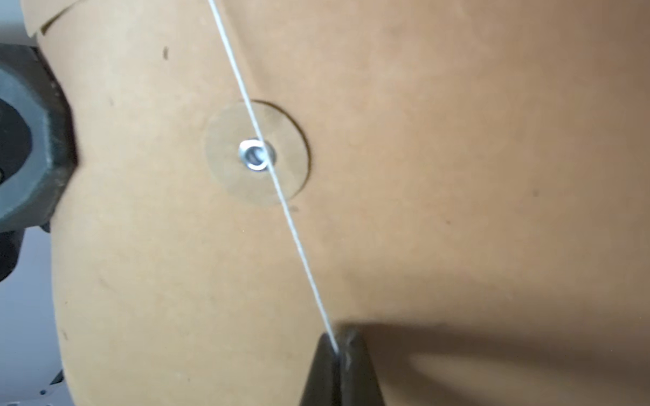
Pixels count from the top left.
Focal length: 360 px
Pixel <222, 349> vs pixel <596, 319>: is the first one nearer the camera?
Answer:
nope
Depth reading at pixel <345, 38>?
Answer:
~0.065 metres
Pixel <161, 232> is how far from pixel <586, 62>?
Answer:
~0.107 metres
